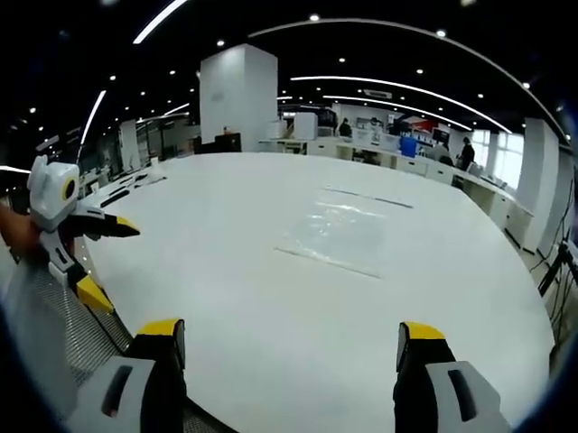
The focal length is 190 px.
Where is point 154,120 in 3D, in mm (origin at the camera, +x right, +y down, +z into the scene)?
(-4195, -3455, 4058)

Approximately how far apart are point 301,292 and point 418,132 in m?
6.962

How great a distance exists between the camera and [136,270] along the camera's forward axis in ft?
0.791

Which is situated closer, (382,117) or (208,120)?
(208,120)

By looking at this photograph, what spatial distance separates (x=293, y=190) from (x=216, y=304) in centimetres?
41.3

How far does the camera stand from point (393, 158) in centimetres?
229.2

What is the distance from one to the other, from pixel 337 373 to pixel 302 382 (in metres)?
0.033

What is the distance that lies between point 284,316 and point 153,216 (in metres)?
0.432

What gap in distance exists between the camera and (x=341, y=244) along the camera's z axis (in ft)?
1.050

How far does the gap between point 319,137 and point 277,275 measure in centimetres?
289.5

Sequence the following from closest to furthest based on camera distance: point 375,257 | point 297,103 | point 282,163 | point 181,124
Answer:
point 375,257 < point 282,163 < point 181,124 < point 297,103

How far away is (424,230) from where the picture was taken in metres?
0.365

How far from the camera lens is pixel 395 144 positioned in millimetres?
2093

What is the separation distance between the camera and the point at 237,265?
270 millimetres

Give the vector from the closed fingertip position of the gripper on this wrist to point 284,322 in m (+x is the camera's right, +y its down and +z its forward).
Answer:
(-0.017, 0.044, 0.063)

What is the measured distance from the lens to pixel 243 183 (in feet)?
2.034

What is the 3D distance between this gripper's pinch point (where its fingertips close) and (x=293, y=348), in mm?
71

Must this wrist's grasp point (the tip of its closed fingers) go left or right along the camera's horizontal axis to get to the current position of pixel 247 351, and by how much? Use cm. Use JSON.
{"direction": "left", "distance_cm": 5.4}

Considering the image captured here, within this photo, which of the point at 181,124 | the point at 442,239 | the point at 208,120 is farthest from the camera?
the point at 181,124

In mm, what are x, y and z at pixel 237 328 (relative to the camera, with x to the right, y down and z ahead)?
(-57, 105, 181)

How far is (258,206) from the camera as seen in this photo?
0.455 metres

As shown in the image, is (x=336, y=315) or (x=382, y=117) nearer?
(x=336, y=315)

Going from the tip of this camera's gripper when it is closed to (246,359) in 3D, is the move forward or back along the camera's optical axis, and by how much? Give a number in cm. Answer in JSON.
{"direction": "forward", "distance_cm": 2.3}

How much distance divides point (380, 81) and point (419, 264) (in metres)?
5.326

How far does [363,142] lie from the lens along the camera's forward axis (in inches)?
82.34

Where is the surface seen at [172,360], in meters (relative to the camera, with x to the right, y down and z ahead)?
(-0.052, 0.058, 0.058)
